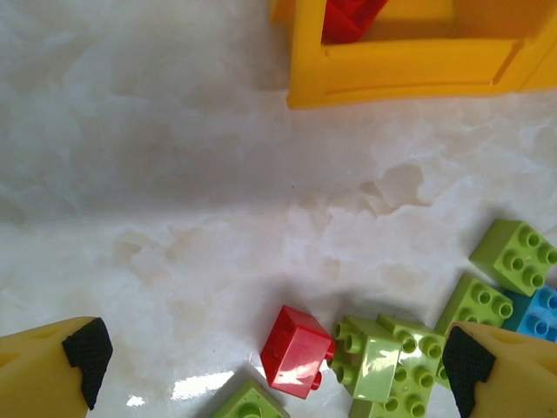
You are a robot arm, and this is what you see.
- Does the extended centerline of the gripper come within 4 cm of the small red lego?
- nope
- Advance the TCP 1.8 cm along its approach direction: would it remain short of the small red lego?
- yep
